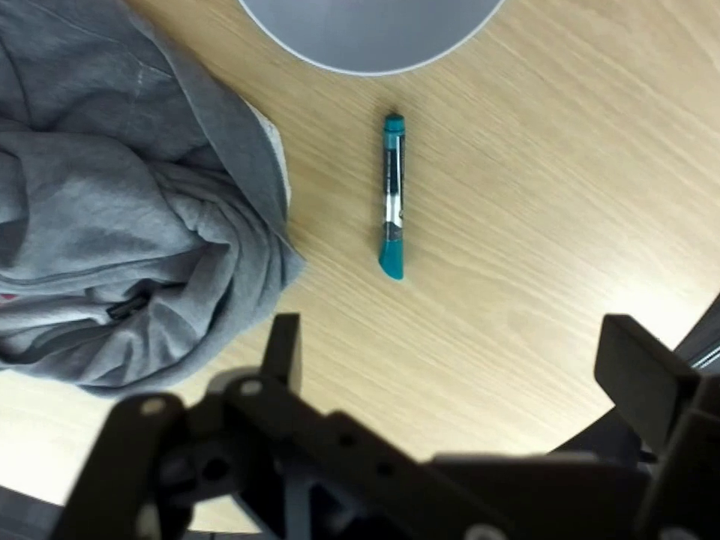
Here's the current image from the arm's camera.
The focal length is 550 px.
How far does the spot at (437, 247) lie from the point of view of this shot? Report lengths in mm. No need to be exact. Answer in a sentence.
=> From the viewpoint of this photo, the spot at (437, 247) is 457 mm away.
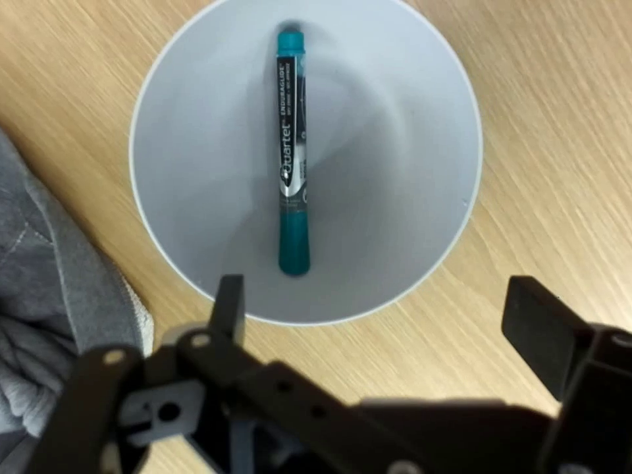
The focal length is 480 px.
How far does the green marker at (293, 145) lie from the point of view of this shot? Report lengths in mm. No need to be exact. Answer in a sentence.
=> From the viewpoint of this photo, the green marker at (293, 145) is 268 mm away.
